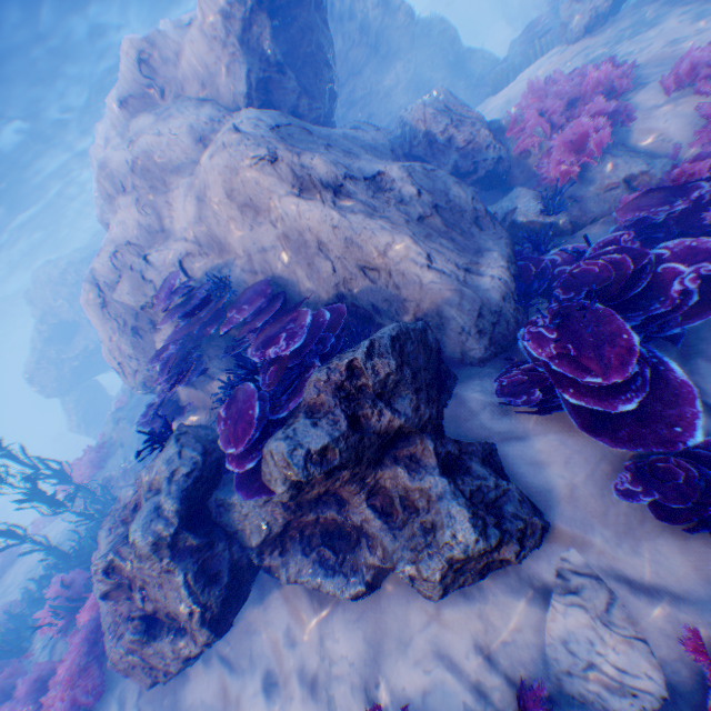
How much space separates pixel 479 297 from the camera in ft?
15.1

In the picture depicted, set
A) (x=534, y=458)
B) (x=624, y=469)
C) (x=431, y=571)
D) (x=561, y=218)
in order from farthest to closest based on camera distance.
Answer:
1. (x=561, y=218)
2. (x=534, y=458)
3. (x=624, y=469)
4. (x=431, y=571)

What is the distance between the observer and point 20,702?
20.1ft

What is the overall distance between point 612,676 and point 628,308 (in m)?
3.17

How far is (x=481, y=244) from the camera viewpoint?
5375mm

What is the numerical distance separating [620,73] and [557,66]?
417 cm

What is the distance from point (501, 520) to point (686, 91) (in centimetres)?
808

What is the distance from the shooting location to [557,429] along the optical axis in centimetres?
379

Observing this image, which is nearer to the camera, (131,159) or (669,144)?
(669,144)

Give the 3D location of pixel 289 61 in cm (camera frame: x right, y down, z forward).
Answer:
(-155, -687, 831)

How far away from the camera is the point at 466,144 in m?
7.64

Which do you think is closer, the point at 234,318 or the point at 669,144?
the point at 234,318

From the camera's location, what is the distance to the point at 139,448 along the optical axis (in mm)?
12047

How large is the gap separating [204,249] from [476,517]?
6.35 metres

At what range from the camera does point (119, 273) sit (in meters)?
8.52

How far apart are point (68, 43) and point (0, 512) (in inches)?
1602

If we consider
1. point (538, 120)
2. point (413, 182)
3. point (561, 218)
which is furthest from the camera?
point (538, 120)

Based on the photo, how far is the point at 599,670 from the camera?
274 cm

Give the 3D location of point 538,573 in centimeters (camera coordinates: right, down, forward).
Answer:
(163, 195, 317)

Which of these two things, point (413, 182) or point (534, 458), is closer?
point (534, 458)

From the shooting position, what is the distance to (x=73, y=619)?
7.79 metres

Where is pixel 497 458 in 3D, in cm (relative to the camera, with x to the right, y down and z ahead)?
(151, 110, 380)

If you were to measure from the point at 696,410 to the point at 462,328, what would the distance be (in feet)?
7.61
